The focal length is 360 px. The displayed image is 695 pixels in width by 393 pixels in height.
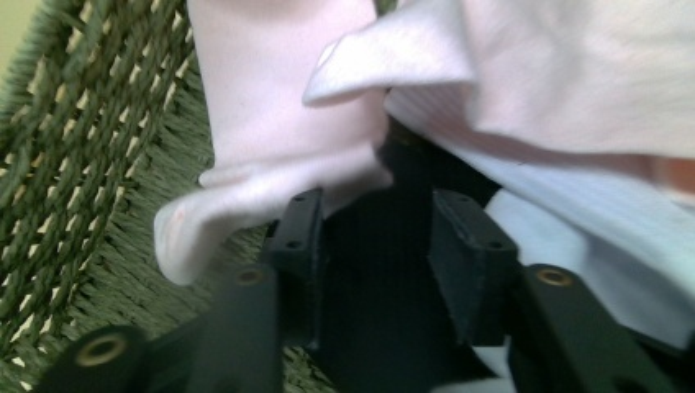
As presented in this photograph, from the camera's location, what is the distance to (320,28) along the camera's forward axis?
0.456 ft

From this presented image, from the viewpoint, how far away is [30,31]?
10.6cm

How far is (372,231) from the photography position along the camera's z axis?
0.128m

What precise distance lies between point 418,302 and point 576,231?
0.183 ft

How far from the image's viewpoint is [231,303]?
6.2 cm

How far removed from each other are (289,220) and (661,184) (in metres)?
0.101

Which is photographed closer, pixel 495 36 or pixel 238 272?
pixel 238 272

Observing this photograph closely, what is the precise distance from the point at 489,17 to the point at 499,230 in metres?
0.063

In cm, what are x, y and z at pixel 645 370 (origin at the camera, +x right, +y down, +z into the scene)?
(4.0, 2.4, 4.7)

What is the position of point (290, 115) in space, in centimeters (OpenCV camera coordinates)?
(-2.2, -3.2, 14.3)

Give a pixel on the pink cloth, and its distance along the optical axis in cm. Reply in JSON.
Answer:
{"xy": [279, 123], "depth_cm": 14.5}

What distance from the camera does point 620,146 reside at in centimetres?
9.0

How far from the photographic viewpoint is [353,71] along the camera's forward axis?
0.313 ft

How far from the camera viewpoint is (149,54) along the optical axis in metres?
0.143

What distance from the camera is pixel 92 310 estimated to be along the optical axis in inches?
6.76

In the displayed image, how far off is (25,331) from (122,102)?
0.112 metres

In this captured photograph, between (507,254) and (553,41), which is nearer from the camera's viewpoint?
(507,254)

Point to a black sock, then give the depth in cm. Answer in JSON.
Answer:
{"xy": [372, 277], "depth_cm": 13.1}

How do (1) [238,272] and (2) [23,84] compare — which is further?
(2) [23,84]
